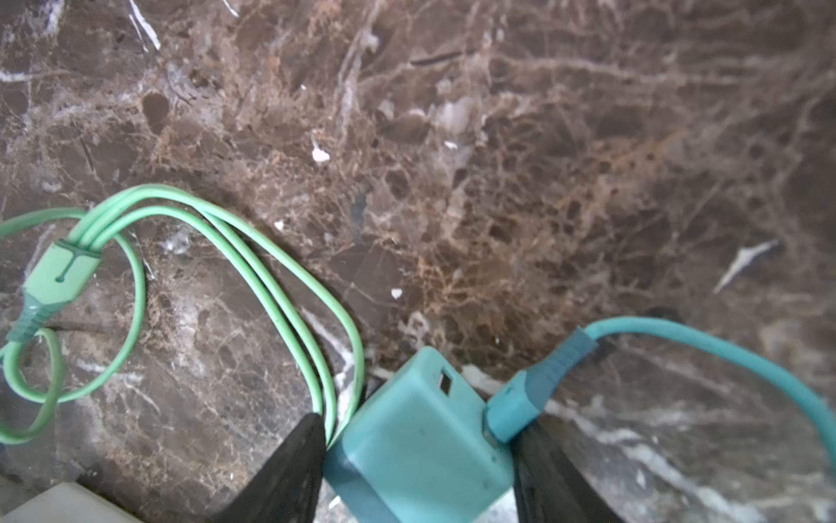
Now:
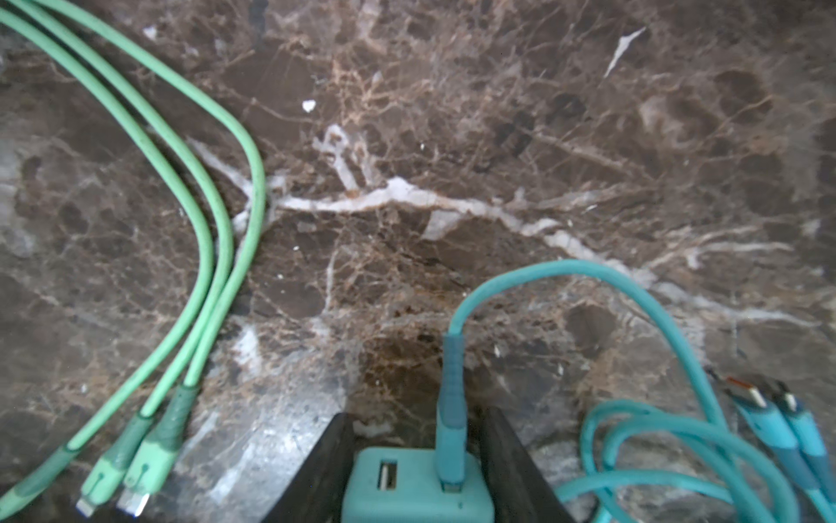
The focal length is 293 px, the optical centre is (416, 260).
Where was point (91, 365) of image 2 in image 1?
[236, 462]
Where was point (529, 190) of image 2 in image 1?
[609, 398]
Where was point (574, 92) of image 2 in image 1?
[673, 305]
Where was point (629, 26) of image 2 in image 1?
[753, 238]
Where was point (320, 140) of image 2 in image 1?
[405, 323]
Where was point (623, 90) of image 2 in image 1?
[738, 309]
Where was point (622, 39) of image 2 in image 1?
[742, 252]
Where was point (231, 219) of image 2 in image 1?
[333, 376]
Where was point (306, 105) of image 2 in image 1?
[394, 293]
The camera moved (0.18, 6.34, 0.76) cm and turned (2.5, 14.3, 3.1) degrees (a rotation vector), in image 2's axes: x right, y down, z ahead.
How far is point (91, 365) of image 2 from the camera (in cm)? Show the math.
Same point in image 1: (236, 462)
Lens distortion: small, but non-square pixels can throw off triangulation
Depth by eye ≈ 9.8 cm
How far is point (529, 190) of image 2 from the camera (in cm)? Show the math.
Same point in image 1: (609, 398)
Lens distortion: small
Without the rotation = (609, 398) rotated by (-2.5, -14.3, -3.1) degrees = (526, 388)
Parallax in y = 388 − 190 = 198 px
Pixels from centre = 388 − 260 = 128 px
Depth = (focal length × move down − pixels from centre × move ahead) ÷ parallax = (293 × 6.34 − 128 × 0.76) ÷ 198 = (1857.62 − 97.28) ÷ 198 = 1760.34 ÷ 198 = 8.9 cm
